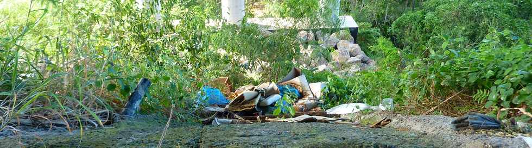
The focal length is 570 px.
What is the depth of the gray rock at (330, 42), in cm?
1168.8
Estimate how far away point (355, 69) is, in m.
9.016
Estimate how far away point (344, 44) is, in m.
11.574
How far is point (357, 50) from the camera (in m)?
11.484
